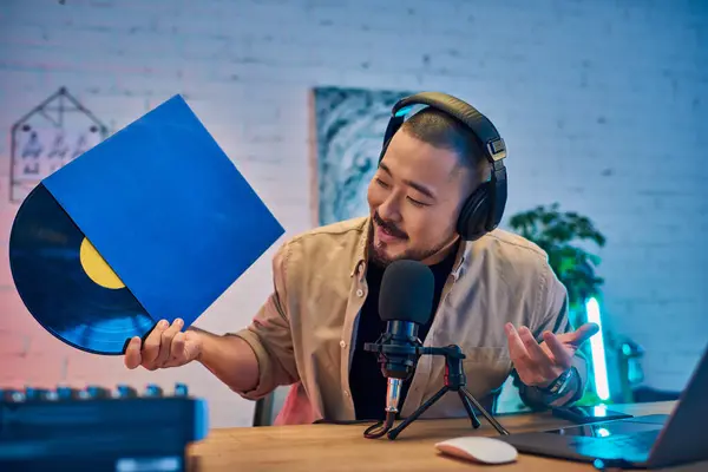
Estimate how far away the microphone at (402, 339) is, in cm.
104.8
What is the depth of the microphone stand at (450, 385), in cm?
112.1
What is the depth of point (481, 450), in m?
0.87
